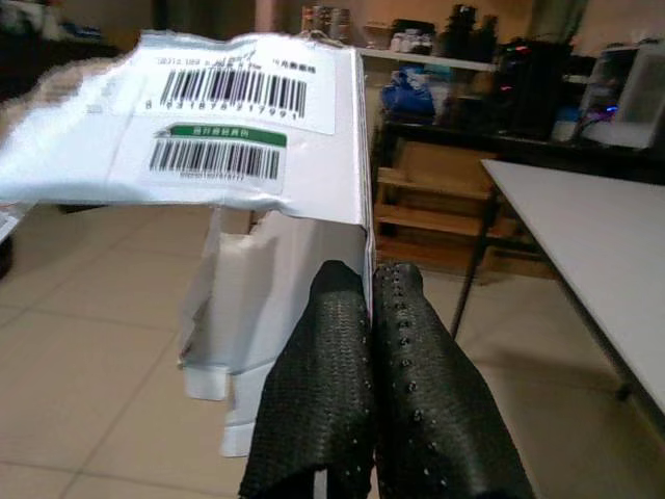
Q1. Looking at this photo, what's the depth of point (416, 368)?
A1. It's about 6 cm away.

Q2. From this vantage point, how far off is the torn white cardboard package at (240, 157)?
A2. Close to 10 cm.

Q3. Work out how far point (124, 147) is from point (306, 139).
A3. Approximately 4 cm.

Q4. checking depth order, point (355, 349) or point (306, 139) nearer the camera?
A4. It looks like point (355, 349) is nearer.

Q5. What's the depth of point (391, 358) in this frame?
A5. I'd estimate 7 cm.

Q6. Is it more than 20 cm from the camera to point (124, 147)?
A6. Nope.

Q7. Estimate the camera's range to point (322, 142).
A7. Depth: 11 cm.

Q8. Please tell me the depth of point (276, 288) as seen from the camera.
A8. Roughly 15 cm from the viewpoint.

